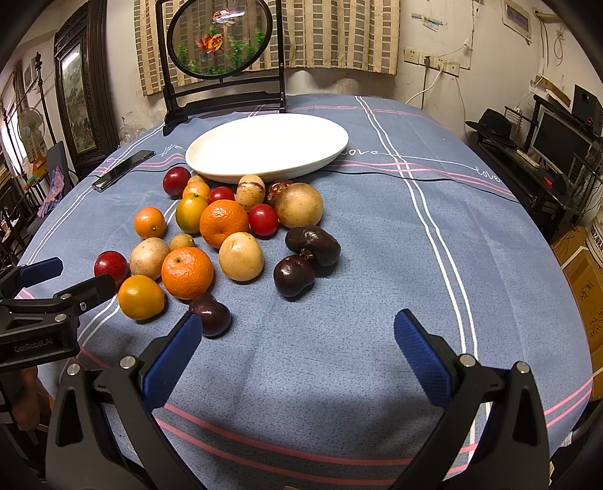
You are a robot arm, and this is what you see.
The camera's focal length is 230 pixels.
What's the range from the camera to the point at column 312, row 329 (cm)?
approx. 15.4 cm
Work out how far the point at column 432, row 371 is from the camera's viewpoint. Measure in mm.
approx. 64 mm
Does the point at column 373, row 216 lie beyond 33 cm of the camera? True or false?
false
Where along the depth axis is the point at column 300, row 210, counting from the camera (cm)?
approx. 20.6 cm
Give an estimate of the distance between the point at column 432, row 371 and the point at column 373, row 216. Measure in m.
approx. 0.188 m
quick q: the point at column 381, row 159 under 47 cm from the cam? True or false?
true
